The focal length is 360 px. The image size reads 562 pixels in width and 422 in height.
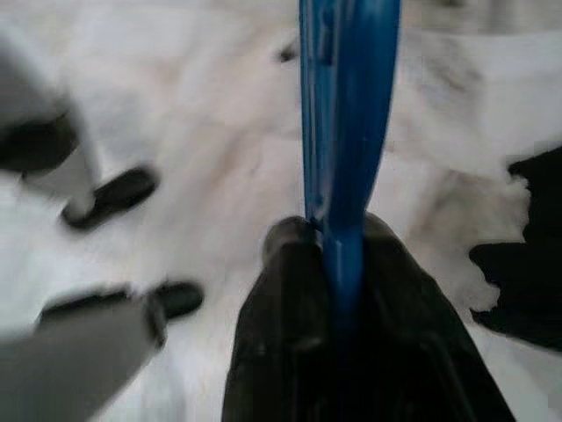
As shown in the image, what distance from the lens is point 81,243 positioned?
25.67 inches

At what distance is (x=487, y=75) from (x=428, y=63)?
14.6cm

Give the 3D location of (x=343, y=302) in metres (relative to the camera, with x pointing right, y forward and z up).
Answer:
(0.011, 0.063, -0.017)

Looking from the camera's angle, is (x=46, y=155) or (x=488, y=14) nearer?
(x=46, y=155)

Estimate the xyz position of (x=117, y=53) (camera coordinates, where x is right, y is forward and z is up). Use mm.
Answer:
(-363, 780, 331)

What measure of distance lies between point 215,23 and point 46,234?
56.1cm

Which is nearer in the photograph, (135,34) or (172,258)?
(172,258)

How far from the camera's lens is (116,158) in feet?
2.267

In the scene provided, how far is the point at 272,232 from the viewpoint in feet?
0.278

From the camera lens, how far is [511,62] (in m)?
0.849

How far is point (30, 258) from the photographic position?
0.640m

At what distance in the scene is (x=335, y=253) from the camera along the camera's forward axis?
0.212ft

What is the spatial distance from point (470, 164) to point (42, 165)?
31.83 inches

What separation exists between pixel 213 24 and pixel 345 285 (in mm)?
861

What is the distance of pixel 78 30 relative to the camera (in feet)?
2.611

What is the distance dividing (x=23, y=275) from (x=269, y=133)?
52.9 centimetres

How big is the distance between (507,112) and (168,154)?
771 millimetres

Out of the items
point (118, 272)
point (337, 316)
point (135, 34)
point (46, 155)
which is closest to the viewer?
point (337, 316)

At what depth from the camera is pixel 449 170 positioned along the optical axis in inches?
31.52

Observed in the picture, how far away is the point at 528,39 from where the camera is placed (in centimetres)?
86.5

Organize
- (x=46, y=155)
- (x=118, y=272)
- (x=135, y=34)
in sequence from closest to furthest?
(x=46, y=155) → (x=118, y=272) → (x=135, y=34)

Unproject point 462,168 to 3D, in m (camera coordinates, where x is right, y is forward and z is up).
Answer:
(0.408, 0.805, 0.081)
